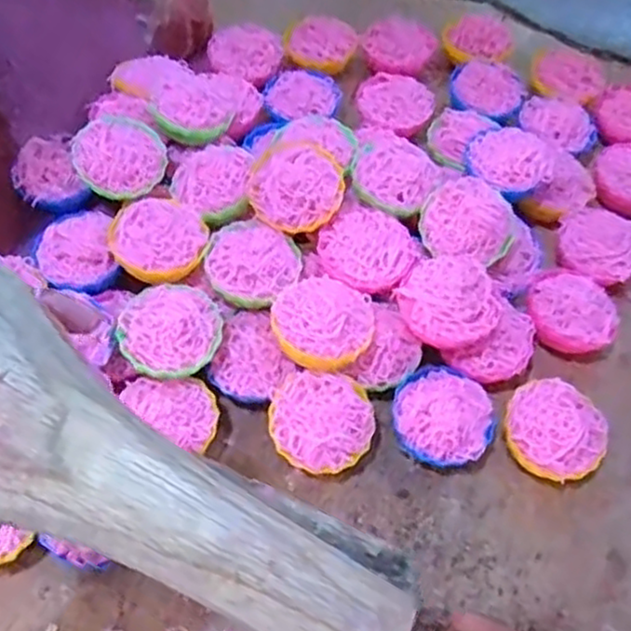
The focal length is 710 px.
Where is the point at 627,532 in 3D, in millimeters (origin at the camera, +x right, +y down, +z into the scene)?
(185, 129, 424)

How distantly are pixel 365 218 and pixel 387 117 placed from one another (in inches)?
4.99

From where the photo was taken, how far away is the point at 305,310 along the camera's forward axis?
41.7 centimetres

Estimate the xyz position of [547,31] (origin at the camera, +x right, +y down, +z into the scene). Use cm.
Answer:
(21.4, -26.2, 65.2)

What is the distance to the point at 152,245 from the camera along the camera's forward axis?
1.430ft

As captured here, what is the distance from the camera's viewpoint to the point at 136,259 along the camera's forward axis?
1.424 feet

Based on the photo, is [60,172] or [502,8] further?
[502,8]

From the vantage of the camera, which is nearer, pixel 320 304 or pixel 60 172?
pixel 320 304

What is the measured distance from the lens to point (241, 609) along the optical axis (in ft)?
0.514

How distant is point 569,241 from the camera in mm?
499

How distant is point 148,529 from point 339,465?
10.38 inches

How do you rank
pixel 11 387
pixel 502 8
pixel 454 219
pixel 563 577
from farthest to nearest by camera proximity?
1. pixel 502 8
2. pixel 454 219
3. pixel 563 577
4. pixel 11 387

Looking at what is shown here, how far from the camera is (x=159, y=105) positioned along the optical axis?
49.8 cm

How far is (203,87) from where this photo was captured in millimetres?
522

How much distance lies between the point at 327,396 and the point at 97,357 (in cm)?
13.7

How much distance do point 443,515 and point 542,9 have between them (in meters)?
0.492

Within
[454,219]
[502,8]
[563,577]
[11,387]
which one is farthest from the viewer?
[502,8]

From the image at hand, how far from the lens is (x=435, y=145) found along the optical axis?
0.540 meters

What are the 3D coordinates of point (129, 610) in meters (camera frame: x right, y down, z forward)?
(-0.101, 0.160, 0.383)

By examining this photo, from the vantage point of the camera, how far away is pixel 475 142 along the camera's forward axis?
50.3cm

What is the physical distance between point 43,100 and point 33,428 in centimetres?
50.1

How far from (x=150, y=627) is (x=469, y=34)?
0.502 metres

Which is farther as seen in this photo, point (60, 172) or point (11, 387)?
point (60, 172)
